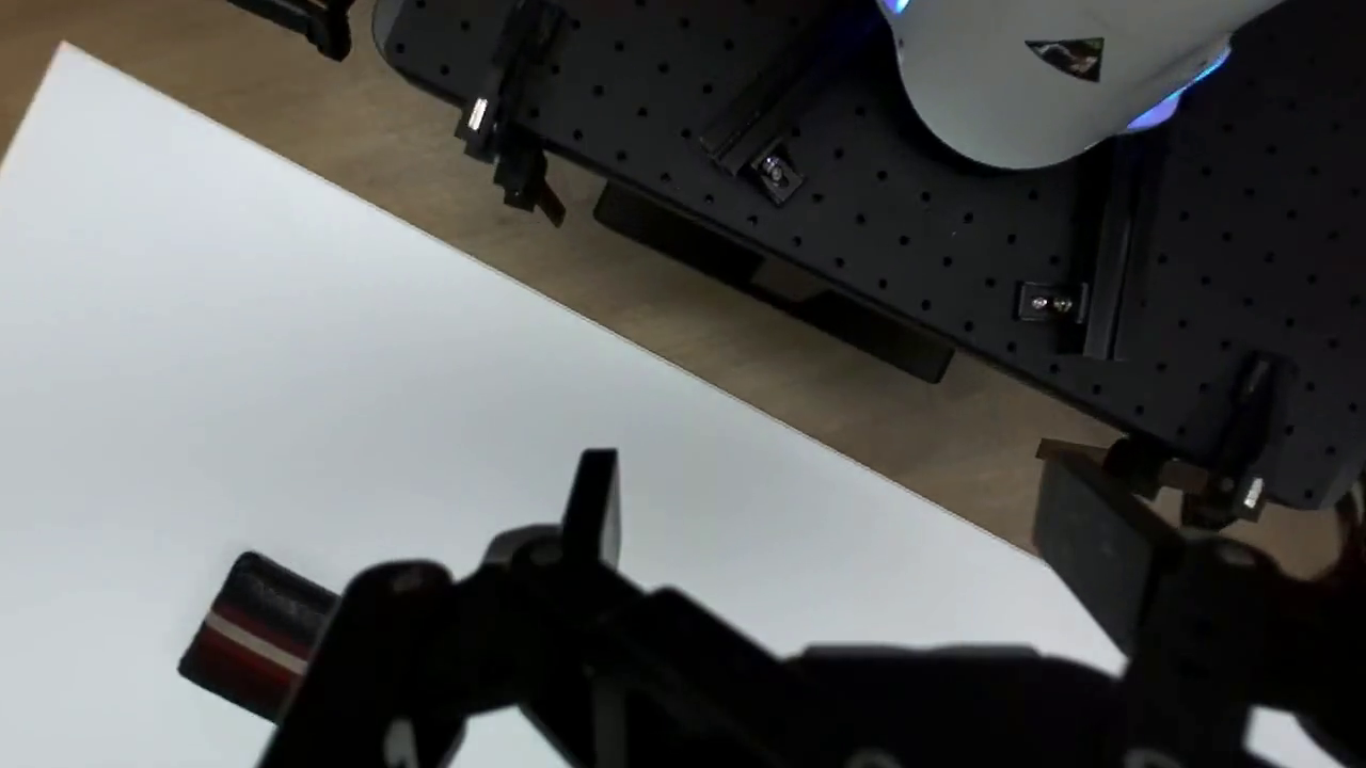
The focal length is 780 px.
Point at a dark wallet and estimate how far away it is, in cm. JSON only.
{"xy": [251, 640], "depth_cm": 50.3}
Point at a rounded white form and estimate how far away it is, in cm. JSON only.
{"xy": [1025, 92], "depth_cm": 37.7}
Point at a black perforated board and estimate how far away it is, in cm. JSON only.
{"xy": [961, 240], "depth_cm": 48.7}
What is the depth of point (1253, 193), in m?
0.484
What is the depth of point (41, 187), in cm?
51.8
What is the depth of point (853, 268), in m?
0.487
